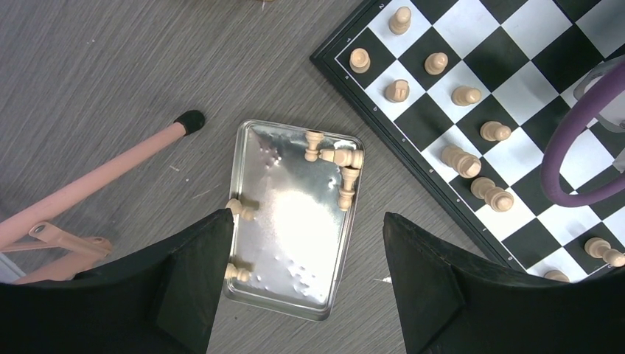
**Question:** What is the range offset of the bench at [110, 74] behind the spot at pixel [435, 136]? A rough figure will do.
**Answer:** 2 inches

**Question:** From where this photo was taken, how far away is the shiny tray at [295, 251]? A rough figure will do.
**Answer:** 13 inches

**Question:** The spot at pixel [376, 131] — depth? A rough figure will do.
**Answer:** 11 inches

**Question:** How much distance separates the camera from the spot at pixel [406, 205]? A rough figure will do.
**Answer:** 12 inches

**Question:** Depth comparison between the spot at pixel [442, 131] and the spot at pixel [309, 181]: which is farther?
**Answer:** The spot at pixel [309, 181]

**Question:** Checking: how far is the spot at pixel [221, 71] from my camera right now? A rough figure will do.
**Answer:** 12 inches

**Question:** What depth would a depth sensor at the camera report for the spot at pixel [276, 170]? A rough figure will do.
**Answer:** 12 inches

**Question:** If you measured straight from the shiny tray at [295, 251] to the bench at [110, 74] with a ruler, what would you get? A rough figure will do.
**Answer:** 10 inches

